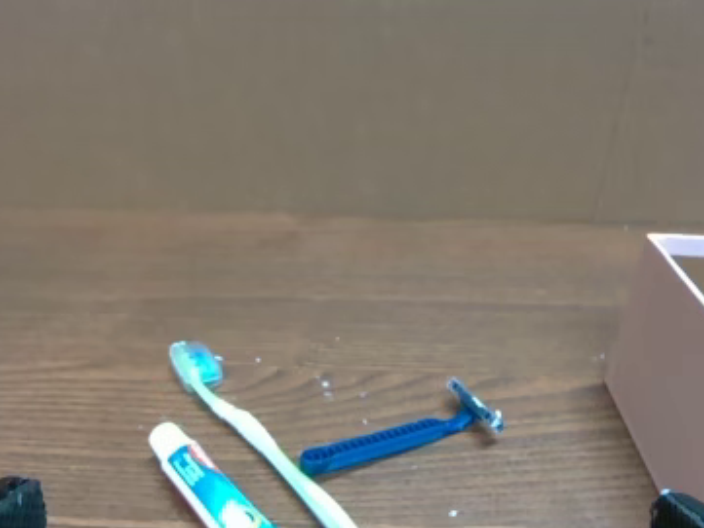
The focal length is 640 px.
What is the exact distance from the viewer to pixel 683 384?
0.307 m

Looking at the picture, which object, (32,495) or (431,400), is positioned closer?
(32,495)

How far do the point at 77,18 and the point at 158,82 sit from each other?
0.082 meters

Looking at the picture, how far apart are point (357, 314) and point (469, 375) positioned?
99mm

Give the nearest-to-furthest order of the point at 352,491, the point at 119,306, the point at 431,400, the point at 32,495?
the point at 32,495, the point at 352,491, the point at 431,400, the point at 119,306

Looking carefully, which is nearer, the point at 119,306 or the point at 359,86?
the point at 119,306

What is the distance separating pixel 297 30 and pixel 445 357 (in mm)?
308

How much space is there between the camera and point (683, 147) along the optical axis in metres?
0.589

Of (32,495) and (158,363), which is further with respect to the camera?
(158,363)

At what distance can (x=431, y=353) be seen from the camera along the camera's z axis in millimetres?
421

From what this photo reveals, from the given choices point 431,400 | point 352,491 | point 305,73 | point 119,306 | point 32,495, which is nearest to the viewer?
point 32,495

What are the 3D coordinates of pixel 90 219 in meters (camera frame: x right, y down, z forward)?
(-0.248, -0.042, 0.600)

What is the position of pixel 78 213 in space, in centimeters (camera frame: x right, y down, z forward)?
(-26.5, -4.9, 61.3)

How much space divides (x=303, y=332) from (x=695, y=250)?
9.67 inches

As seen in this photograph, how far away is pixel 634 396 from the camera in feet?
1.174

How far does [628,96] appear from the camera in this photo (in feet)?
1.860

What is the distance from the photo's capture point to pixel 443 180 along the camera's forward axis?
607 mm

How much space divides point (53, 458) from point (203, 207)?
13.31 inches

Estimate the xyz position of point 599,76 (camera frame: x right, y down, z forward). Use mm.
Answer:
(215, -162, 559)

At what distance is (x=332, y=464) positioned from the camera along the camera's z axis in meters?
0.316

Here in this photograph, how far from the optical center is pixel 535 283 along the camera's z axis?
1.679ft

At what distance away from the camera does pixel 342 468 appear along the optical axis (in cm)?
32.1

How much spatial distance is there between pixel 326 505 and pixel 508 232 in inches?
14.60
